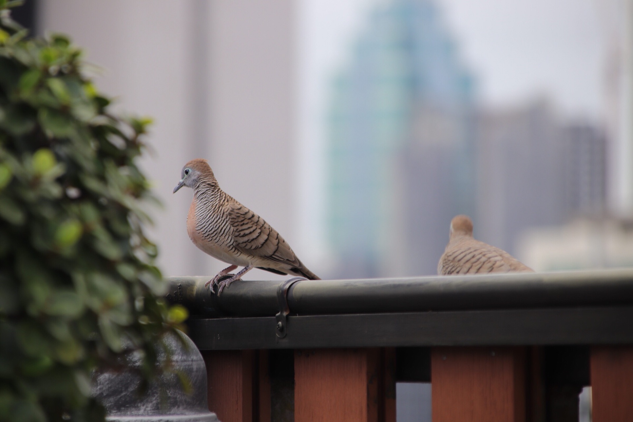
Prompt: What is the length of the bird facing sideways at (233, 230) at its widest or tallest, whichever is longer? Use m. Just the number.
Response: 0.20

